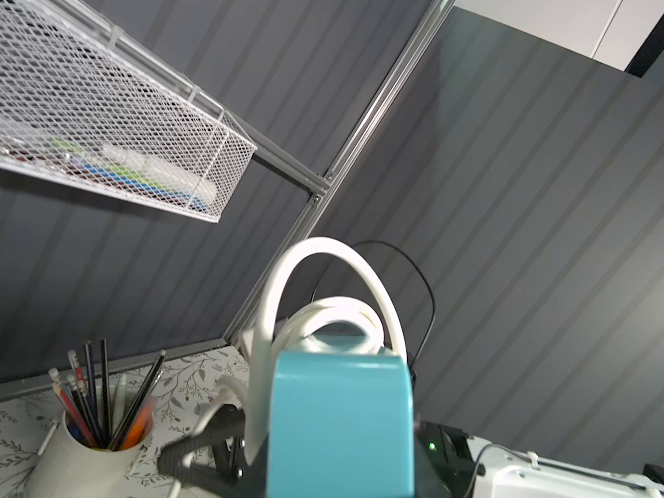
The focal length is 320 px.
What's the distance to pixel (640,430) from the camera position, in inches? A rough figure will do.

Approximately 21 in.

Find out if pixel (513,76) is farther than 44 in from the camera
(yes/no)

No.

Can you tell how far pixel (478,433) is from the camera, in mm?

Approximately 635 mm.

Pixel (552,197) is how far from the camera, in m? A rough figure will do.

Approximately 0.63 m.

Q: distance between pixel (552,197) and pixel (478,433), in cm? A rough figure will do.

Approximately 46 cm.

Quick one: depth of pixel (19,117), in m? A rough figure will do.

Approximately 0.29 m.

